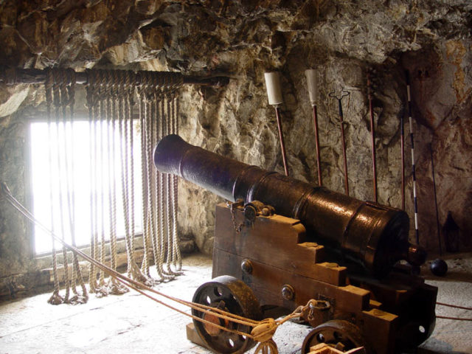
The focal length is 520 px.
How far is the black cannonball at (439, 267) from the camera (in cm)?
460.0
